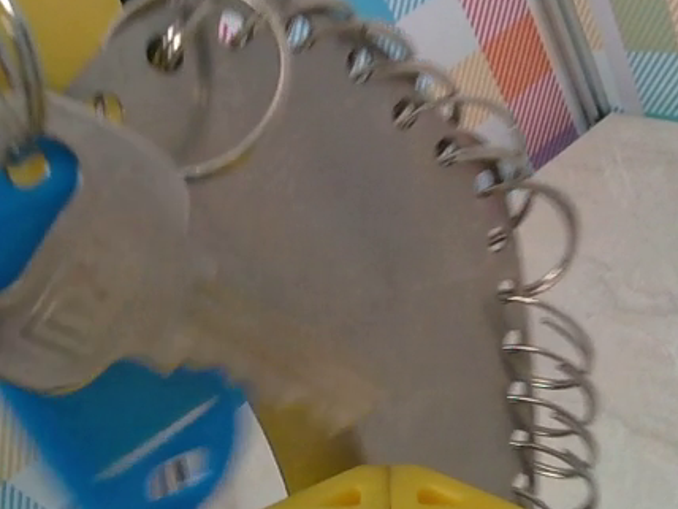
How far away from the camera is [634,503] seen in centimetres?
41.1

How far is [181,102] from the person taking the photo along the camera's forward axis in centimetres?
9.4

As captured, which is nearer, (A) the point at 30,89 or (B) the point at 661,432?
(A) the point at 30,89

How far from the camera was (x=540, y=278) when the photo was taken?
63.6 cm

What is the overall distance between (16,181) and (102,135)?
0.01m

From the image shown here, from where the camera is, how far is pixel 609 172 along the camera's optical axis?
2.364 feet

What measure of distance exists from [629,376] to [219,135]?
0.48 m

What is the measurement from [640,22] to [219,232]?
763 millimetres

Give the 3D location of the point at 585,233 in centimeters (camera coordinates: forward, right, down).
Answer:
(65.9, 26.7, -2.2)

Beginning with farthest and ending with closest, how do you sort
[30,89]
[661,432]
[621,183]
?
[621,183] > [661,432] > [30,89]

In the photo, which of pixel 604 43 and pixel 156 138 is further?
pixel 604 43

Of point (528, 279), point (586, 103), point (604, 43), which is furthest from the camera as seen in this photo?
point (586, 103)

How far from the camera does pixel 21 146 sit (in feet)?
0.23

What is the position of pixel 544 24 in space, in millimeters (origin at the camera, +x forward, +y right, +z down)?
(814, 273, -306)

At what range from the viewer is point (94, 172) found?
0.265 ft

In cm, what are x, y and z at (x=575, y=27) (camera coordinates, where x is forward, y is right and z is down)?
(80.5, 31.3, -29.9)

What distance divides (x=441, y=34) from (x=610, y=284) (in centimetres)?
38.2

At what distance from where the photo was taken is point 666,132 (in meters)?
0.72

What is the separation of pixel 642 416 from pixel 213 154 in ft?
1.51

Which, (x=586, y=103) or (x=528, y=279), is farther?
(x=586, y=103)

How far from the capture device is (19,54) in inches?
2.75

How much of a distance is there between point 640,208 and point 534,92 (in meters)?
0.28

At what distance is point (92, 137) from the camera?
0.08m
